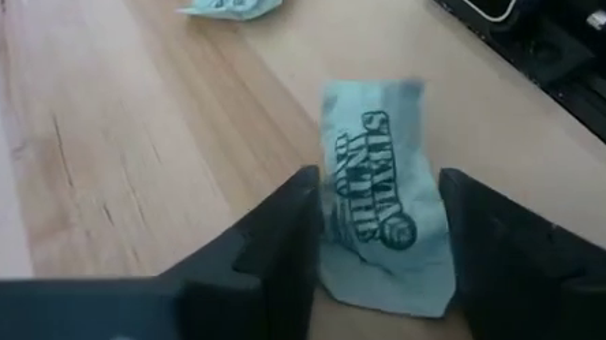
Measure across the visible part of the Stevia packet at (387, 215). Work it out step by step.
Real size ~ 5.2 cm
Opposite edges: (387, 79), (387, 312)
Size in the image = 312 - 79 = 233 px
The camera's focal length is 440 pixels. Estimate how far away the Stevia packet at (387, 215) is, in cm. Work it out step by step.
Depth = focal length * real size / size in the image = 440 * 5.2 / 233 = 9.8 cm
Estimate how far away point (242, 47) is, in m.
0.143
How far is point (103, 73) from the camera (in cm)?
13.5
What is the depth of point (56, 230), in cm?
10.4
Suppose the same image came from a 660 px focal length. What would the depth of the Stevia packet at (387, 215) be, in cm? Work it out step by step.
Depth = focal length * real size / size in the image = 660 * 5.2 / 233 = 14.7 cm
